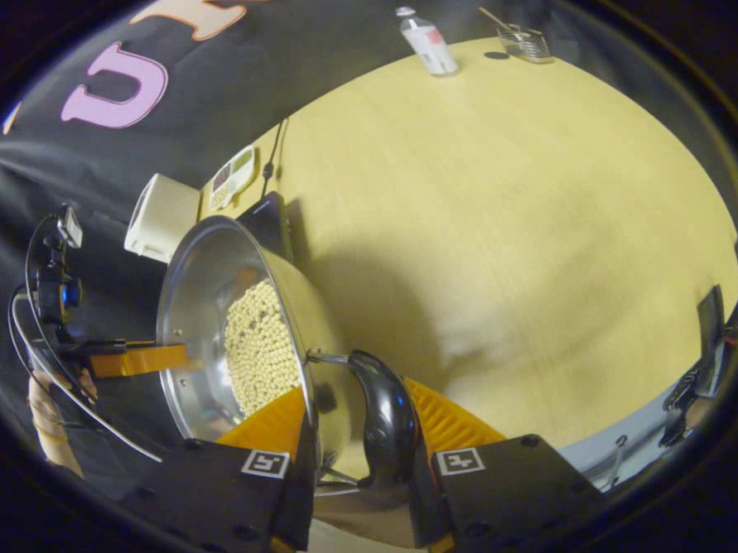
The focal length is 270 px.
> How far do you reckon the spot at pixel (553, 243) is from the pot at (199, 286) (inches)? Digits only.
15.4
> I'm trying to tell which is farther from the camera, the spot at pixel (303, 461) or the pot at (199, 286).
pot at (199, 286)
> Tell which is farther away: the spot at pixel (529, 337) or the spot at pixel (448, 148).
spot at pixel (448, 148)
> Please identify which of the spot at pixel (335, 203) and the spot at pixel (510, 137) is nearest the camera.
spot at pixel (510, 137)
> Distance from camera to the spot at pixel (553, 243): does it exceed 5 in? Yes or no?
yes
